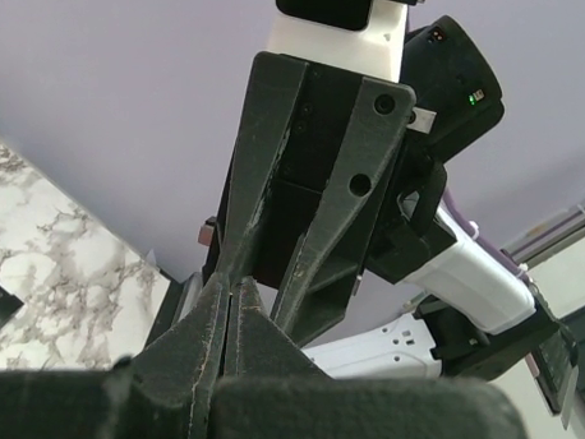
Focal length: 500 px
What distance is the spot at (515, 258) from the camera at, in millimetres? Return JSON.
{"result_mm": 758}
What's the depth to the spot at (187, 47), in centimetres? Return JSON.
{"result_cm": 65.0}
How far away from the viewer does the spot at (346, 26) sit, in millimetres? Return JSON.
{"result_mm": 209}
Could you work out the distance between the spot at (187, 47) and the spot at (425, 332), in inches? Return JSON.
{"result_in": 18.0}
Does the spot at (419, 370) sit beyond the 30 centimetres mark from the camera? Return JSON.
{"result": true}
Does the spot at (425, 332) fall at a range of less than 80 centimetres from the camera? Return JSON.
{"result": true}
